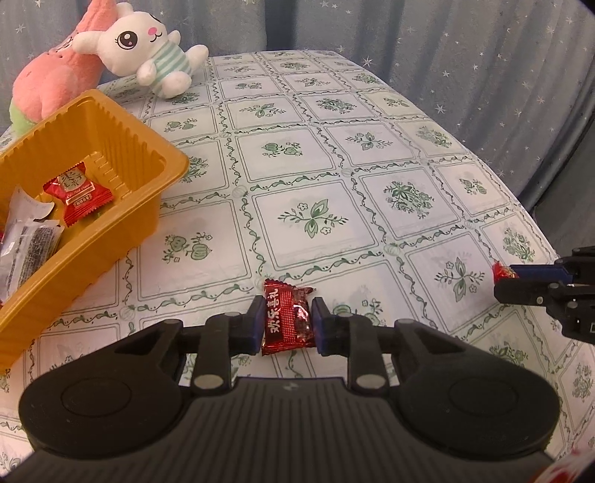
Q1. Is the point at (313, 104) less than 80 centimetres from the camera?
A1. Yes.

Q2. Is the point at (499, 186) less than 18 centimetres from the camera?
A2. No.

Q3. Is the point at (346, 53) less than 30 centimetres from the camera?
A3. No.

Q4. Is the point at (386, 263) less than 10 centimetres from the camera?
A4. No.

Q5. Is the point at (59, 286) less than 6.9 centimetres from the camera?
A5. No.

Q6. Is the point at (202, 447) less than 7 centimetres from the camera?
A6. Yes.

